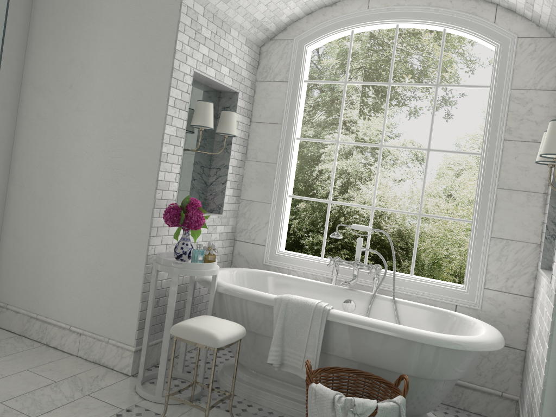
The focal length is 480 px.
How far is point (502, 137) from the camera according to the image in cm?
359

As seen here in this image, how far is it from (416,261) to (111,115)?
6613 mm

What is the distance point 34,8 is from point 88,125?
1.23m

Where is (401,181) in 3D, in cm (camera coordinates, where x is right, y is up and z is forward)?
(229, 13, 892)

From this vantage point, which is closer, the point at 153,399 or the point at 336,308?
the point at 153,399

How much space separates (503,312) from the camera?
352 centimetres

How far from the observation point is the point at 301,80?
4299 mm

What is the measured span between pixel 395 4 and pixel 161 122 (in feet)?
7.11

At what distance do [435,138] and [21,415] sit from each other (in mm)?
7698

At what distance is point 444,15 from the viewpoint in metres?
3.82

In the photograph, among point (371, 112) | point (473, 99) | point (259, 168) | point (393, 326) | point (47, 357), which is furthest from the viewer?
point (371, 112)

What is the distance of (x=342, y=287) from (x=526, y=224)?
142 centimetres

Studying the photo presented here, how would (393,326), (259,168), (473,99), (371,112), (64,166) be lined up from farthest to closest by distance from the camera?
(371,112) → (473,99) → (259,168) → (64,166) → (393,326)

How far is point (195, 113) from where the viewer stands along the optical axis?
3.70 metres

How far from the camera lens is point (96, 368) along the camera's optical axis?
3451 millimetres

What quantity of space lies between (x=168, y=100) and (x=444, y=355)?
243 centimetres

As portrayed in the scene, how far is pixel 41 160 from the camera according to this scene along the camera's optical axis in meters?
3.90

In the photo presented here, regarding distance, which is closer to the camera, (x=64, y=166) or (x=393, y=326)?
(x=393, y=326)

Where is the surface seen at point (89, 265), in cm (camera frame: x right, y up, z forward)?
(-142, -58, 362)

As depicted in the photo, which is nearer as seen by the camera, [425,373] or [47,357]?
[425,373]

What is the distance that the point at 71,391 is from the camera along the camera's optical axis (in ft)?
10.1

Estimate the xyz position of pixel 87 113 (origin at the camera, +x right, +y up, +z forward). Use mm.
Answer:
(-1477, 581, 3723)

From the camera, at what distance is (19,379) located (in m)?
3.13
